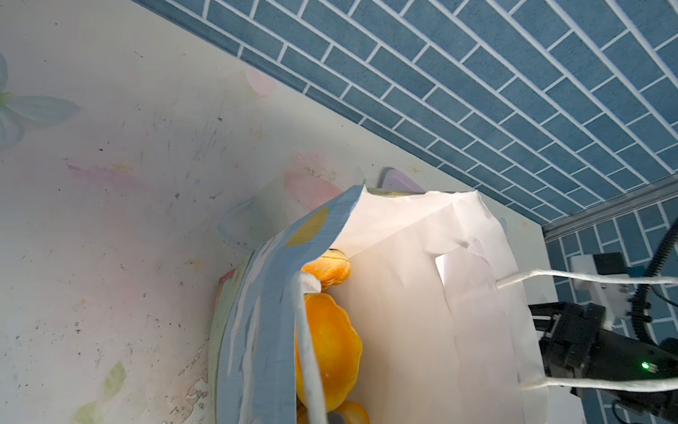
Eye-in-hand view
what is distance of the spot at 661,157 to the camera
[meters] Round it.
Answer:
The camera is 0.70 m from the spot at 661,157.
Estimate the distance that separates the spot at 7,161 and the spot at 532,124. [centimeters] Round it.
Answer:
roughly 78 cm
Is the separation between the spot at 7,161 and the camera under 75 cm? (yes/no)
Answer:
yes
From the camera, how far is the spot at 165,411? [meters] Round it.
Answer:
The depth is 0.29 m.
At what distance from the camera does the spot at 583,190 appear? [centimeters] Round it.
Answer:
Its depth is about 79 cm.
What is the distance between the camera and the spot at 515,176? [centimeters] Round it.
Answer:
The camera is 77 cm from the spot at 515,176.
